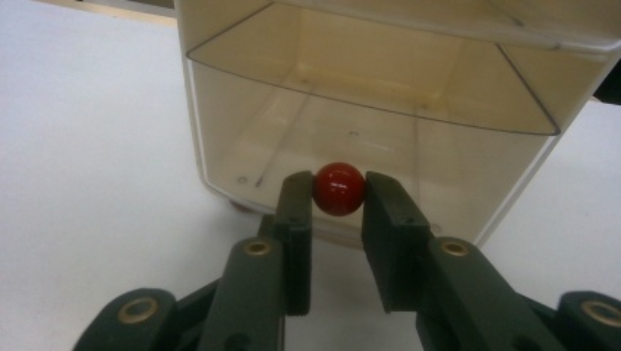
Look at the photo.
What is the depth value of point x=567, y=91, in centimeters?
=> 9.7
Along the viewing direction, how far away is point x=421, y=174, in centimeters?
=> 17.6
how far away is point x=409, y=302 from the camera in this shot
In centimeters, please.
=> 7.5
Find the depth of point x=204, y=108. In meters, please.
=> 0.125
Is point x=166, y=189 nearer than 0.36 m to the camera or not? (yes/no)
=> Yes
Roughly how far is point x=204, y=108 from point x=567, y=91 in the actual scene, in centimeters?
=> 12.4
